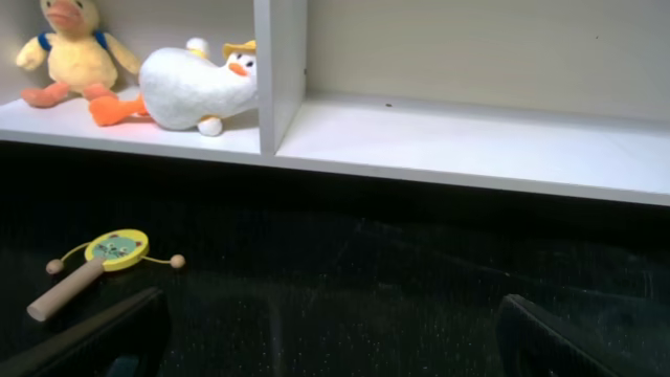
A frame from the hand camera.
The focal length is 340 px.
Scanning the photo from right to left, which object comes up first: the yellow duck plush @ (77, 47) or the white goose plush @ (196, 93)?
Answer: The white goose plush
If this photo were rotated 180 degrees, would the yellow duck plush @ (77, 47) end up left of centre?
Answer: No
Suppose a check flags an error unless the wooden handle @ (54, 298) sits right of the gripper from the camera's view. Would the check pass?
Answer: No
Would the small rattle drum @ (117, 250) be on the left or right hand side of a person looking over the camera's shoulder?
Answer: Left
